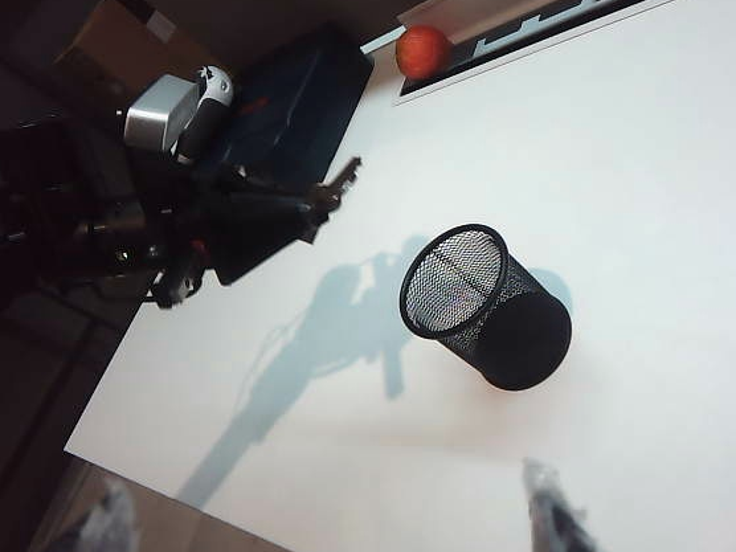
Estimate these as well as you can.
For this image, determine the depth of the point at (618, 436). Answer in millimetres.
381 millimetres
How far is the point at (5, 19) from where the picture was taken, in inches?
108.8 inches
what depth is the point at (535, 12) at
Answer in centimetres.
69.8 centimetres
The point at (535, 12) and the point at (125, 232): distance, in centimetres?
53.9 centimetres
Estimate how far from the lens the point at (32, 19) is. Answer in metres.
2.836 metres
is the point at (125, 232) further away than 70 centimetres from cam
no
